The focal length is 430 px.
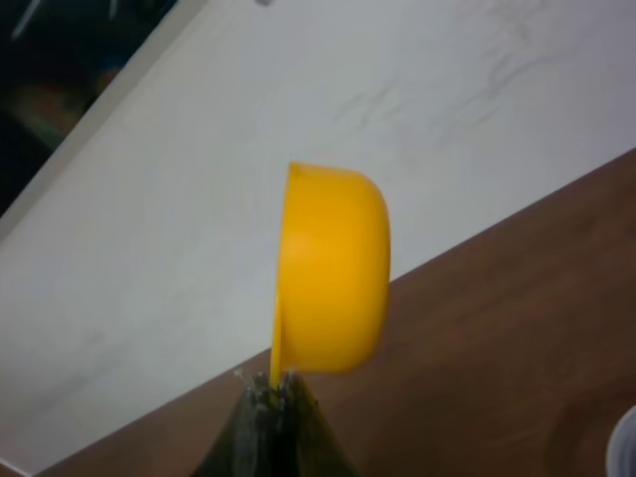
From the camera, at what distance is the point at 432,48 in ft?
1.324

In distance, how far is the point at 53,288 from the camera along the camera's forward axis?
0.599 meters

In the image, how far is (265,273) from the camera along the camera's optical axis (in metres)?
0.556

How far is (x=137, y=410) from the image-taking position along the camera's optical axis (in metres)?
0.737

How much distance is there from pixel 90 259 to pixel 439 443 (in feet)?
1.574

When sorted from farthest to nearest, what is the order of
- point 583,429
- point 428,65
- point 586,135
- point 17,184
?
point 17,184
point 586,135
point 428,65
point 583,429

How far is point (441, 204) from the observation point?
1.602 feet

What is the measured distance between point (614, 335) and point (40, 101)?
60.5 cm

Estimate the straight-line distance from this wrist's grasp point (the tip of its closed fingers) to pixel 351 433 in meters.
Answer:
0.349

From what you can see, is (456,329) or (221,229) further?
(221,229)

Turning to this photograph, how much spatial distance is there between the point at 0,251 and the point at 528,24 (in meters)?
0.689

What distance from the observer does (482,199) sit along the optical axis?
48.2 cm

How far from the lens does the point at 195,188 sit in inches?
19.59

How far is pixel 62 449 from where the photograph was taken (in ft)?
2.729

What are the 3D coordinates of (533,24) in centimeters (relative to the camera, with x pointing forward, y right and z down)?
(38.9, 18.7, -18.7)

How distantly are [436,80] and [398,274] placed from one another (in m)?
0.233

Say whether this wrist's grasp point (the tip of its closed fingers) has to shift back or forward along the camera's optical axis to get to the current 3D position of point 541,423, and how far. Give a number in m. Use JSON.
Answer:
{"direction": "forward", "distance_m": 0.213}

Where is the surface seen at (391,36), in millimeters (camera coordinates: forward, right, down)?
(400, 67, -186)

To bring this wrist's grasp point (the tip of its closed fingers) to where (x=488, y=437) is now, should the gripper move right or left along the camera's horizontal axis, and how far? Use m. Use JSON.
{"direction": "right", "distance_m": 0.131}

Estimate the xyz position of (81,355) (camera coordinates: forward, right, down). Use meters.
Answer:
(0.673, -0.388, 0.193)

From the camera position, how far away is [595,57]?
0.401m

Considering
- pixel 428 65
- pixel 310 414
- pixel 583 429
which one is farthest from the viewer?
pixel 428 65

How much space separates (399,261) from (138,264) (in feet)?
1.122

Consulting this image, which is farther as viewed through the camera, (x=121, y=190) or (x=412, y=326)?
(x=121, y=190)

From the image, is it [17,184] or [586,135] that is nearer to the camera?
[586,135]

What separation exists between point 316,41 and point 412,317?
298 millimetres

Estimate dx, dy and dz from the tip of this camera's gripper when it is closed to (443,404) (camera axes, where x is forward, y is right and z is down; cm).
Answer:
(27.4, 11.2, 10.5)
